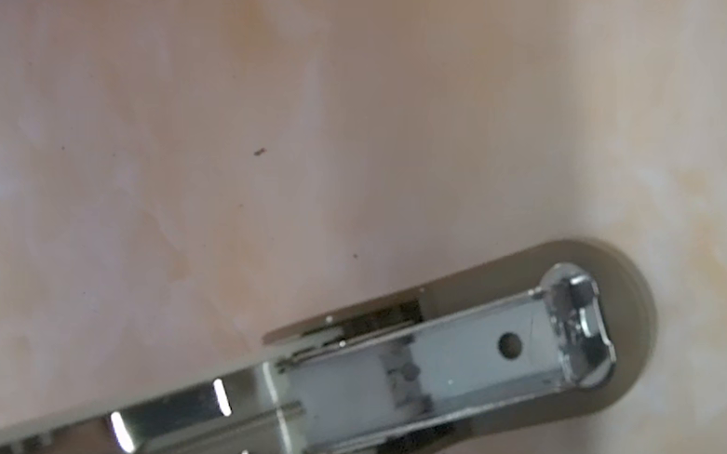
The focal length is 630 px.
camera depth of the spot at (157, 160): 0.162 metres
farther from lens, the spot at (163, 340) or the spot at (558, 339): the spot at (163, 340)
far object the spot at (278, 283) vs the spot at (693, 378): the spot at (278, 283)
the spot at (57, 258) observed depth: 0.187 metres
